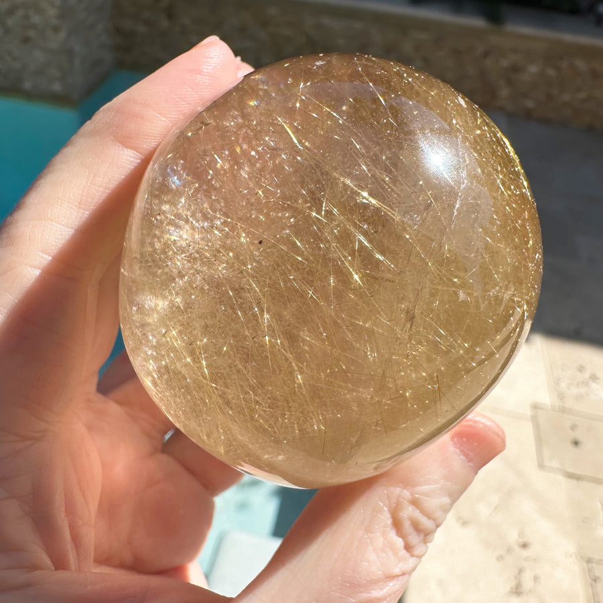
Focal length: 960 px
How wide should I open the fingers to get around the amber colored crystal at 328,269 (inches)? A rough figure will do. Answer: roughly 3 inches
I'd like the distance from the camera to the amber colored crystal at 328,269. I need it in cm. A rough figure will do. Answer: roughly 15 centimeters
